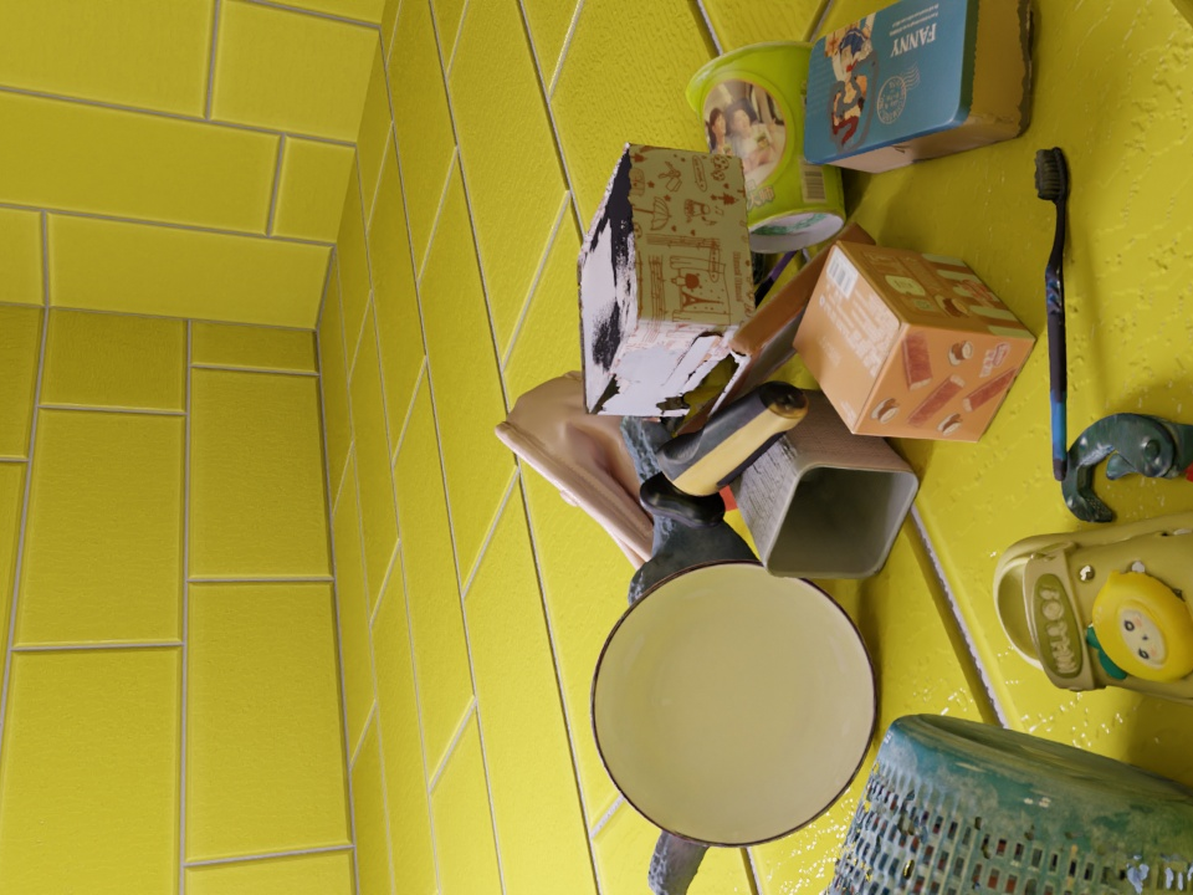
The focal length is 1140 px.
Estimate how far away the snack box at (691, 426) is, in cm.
93.5
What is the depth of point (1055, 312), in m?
0.612
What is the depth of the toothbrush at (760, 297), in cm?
88.4
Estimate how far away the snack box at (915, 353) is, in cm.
67.5
